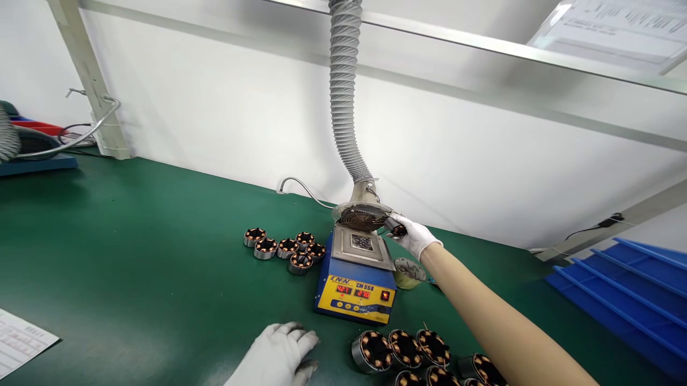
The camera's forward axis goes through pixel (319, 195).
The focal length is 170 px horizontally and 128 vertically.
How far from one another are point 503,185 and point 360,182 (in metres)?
0.59

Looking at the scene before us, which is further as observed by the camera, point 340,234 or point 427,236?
point 340,234

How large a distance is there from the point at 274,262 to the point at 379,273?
25.4cm

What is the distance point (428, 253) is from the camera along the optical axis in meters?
0.29

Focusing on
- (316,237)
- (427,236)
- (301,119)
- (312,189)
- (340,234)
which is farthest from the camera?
(312,189)

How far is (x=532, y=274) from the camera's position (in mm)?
711

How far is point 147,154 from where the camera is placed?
32.67 inches

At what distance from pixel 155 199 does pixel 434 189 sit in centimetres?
111.2

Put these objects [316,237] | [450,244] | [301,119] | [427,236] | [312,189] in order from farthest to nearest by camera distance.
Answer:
[450,244] > [312,189] > [301,119] > [316,237] > [427,236]

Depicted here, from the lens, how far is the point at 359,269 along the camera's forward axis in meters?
0.35

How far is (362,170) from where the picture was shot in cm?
57.2

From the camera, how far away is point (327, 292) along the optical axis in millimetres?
320

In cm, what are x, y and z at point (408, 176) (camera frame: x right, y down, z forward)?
(36.8, -10.2, 69.3)

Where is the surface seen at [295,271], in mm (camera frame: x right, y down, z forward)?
(-54, 240, 396)

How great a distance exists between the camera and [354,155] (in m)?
0.55

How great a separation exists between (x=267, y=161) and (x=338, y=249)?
0.59 metres

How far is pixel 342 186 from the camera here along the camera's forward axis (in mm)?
756

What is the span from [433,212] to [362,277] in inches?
24.61

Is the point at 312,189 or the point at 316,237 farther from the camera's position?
the point at 312,189

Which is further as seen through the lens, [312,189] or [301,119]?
[312,189]

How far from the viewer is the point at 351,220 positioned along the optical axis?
46.2 cm

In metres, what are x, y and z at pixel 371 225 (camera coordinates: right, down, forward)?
(0.150, 0.116, 0.476)

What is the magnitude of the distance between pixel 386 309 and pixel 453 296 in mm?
139
